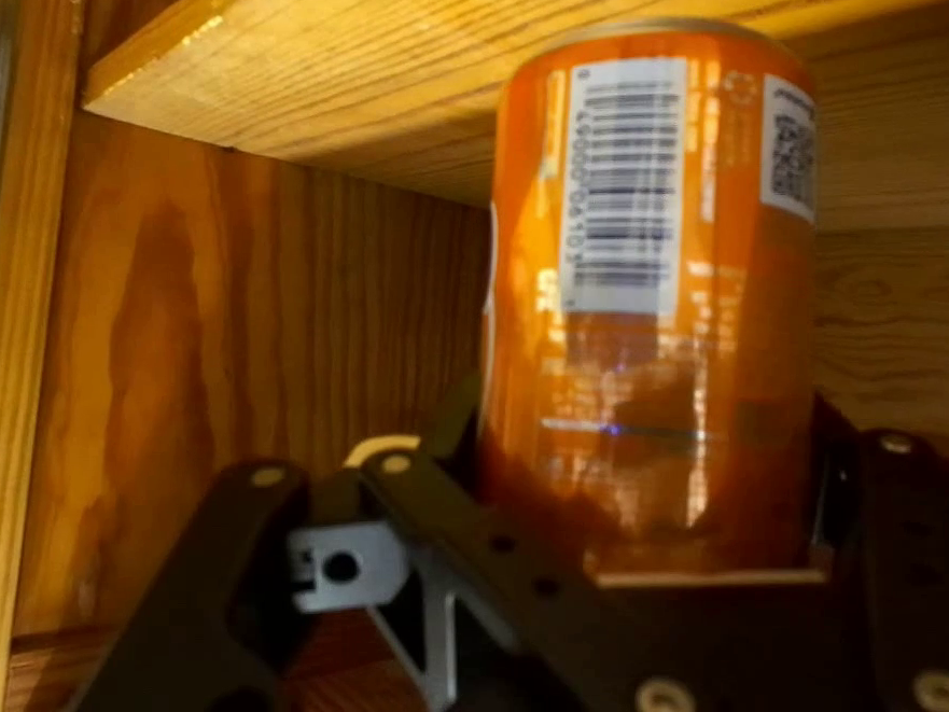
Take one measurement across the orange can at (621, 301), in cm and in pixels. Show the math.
Real size ≈ 5.3 cm
Edge pixels: (487, 300), (812, 304)
Size in the image = √((812 − 487)² + (304 − 300)²) = 325 px
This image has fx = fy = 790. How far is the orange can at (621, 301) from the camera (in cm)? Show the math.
Distance from the camera = focal length × real size / size in the image = 790 × 5.3 / 325 = 12.9 cm
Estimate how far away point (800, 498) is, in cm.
12.7
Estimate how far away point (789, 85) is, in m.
0.127
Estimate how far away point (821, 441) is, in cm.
14.0
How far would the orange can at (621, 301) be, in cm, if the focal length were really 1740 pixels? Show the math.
Distance from the camera = focal length × real size / size in the image = 1740 × 5.3 / 325 = 28.4 cm
